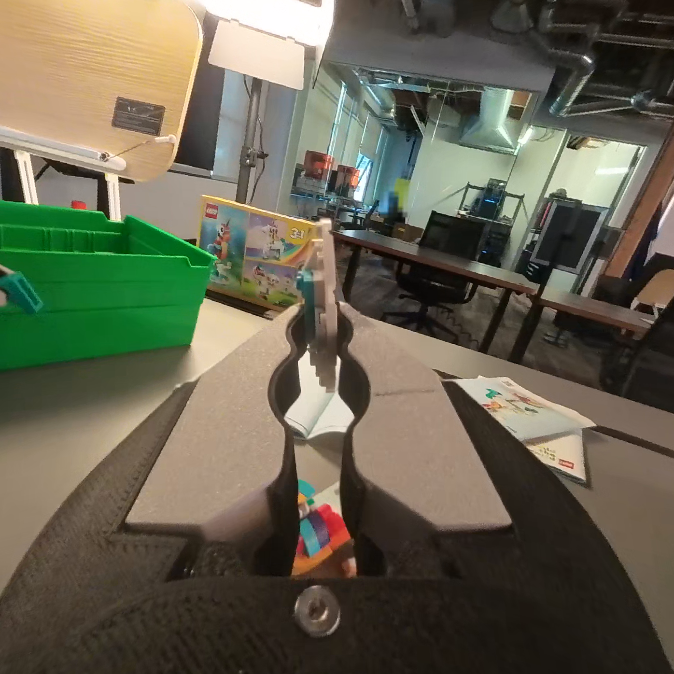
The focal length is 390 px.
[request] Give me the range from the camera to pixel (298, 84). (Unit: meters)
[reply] 0.743 m
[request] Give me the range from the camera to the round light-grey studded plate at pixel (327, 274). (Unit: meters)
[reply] 0.118 m
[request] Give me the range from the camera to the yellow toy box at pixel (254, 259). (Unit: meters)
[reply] 0.595 m
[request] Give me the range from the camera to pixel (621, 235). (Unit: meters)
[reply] 4.378 m
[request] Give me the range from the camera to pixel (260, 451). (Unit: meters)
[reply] 0.076 m
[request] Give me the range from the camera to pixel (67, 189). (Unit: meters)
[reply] 2.567 m
